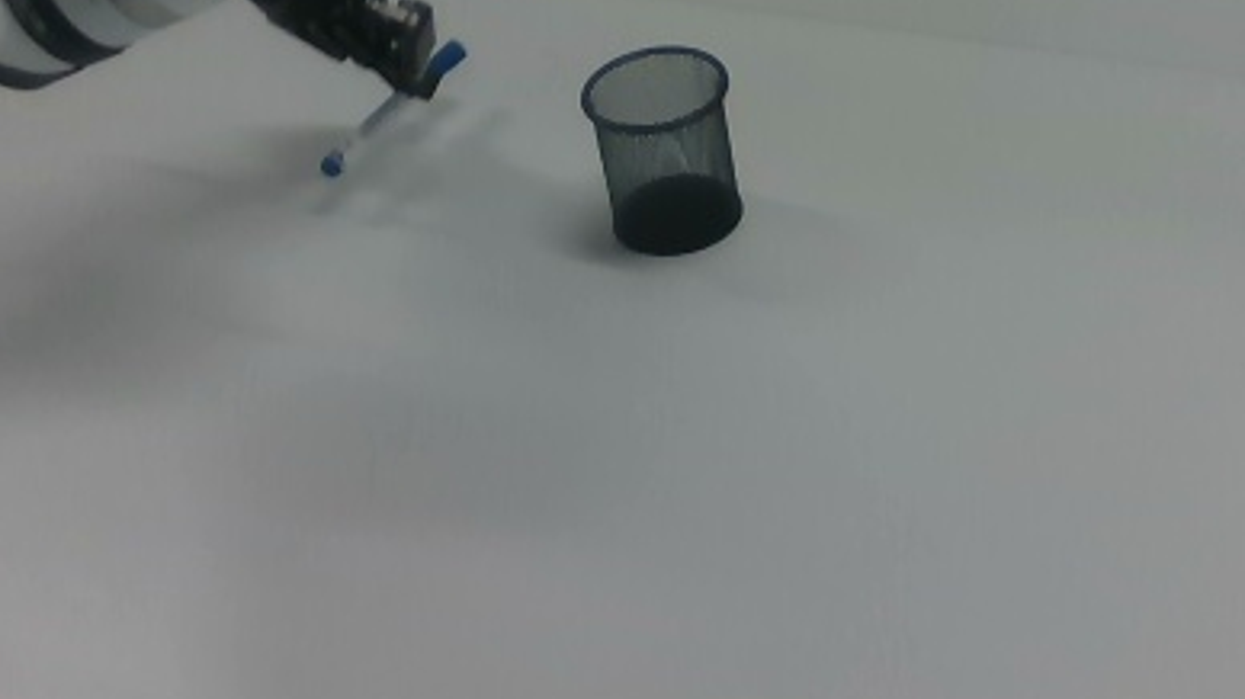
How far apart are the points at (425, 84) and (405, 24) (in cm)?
8.8
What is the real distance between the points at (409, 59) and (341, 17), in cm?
5.1
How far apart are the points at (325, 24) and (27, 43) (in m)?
0.246
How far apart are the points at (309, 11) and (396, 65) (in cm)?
9.1
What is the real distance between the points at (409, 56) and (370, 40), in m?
0.029
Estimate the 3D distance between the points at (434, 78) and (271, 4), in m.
0.149
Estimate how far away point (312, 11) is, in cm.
120.0
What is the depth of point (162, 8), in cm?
103.8
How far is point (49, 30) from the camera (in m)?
1.040
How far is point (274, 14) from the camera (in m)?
1.203
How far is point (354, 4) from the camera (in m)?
1.215
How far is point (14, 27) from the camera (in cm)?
103.7
